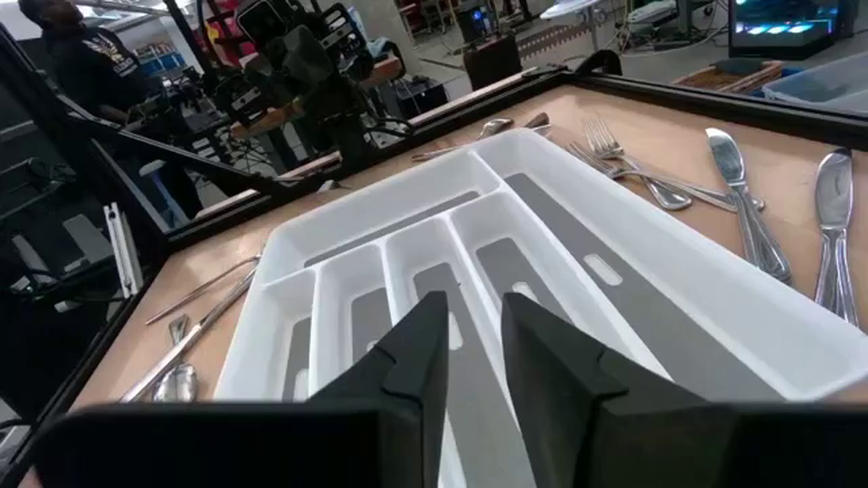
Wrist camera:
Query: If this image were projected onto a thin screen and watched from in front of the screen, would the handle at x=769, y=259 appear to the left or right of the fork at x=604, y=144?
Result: Right
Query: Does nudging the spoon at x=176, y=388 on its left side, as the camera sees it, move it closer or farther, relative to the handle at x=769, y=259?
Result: Closer
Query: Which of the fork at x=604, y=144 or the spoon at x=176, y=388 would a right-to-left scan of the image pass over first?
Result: The fork
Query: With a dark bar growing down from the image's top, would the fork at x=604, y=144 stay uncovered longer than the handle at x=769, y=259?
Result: No
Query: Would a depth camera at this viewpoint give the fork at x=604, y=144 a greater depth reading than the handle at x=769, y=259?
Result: Yes
